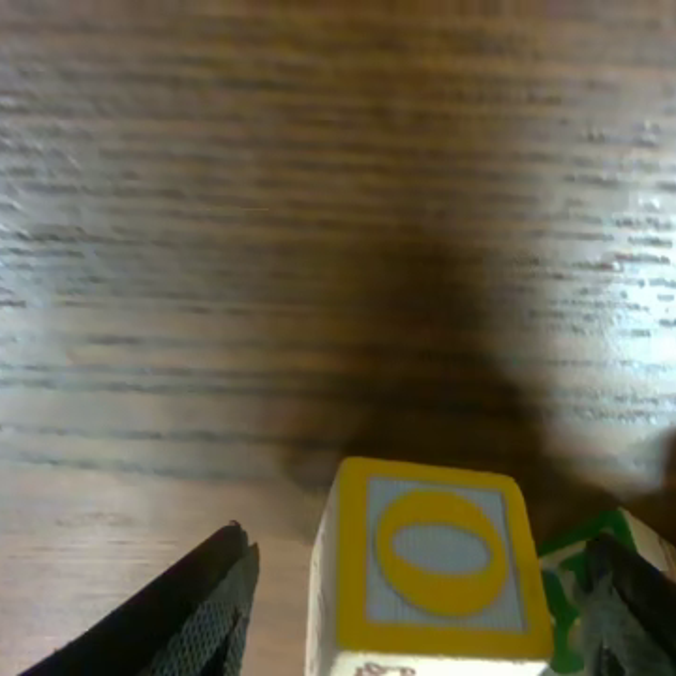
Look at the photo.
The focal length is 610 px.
1. Tell me the horizontal and vertical moves to align the end effector with the yellow-O block seen at (429,545).
You'd go 0.2 centimeters to the right and 1.1 centimeters up.
